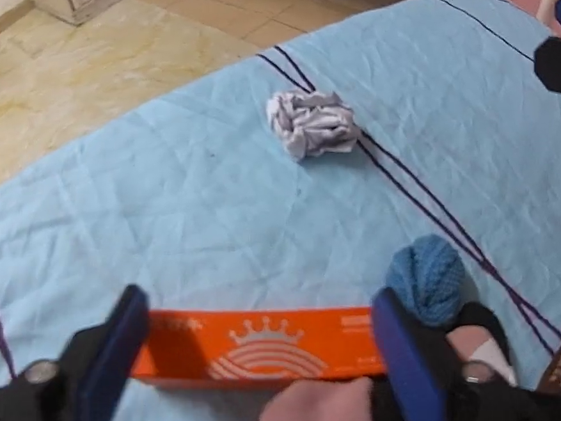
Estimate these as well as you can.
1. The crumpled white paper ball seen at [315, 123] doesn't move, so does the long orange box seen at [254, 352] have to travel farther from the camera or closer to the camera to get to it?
farther
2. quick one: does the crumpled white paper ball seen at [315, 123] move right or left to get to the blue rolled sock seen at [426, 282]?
right
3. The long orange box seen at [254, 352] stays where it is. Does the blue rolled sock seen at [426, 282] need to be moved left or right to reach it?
left
